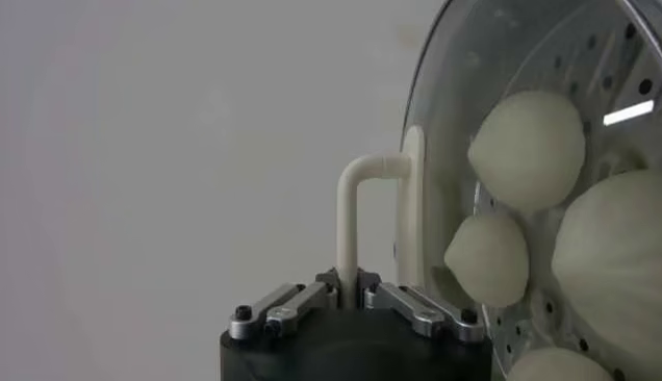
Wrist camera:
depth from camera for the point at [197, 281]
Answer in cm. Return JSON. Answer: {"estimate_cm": 52.8}
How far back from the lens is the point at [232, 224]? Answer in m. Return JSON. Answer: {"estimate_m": 0.544}
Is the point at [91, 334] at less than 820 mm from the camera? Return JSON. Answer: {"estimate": true}
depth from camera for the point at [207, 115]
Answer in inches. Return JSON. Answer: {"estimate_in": 22.3}
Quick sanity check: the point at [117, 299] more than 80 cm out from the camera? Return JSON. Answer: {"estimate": false}
